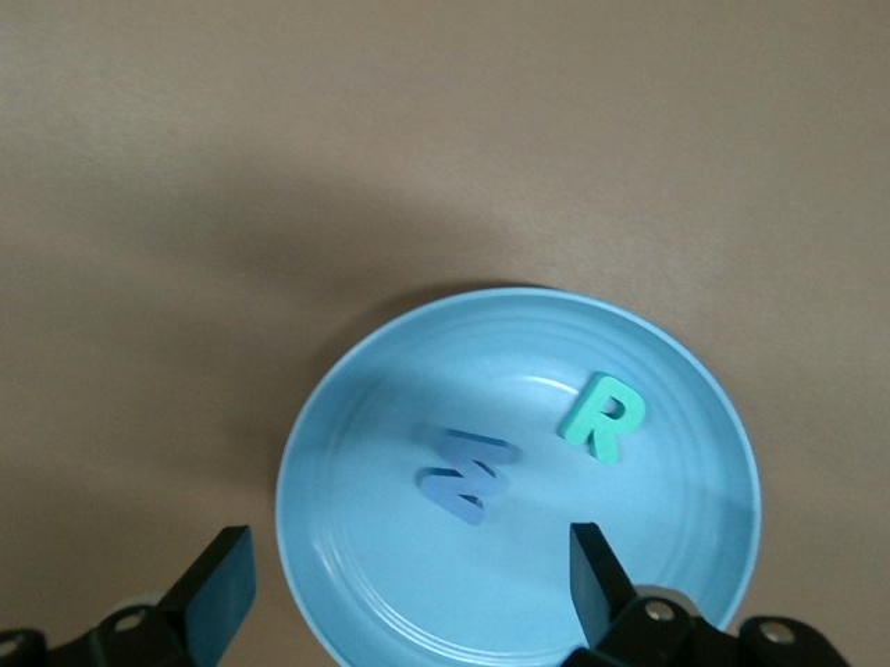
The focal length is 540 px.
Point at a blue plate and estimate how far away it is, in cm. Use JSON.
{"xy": [399, 582], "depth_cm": 24.4}
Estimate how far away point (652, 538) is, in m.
0.238
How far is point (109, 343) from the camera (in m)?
0.235
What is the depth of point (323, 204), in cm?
22.4
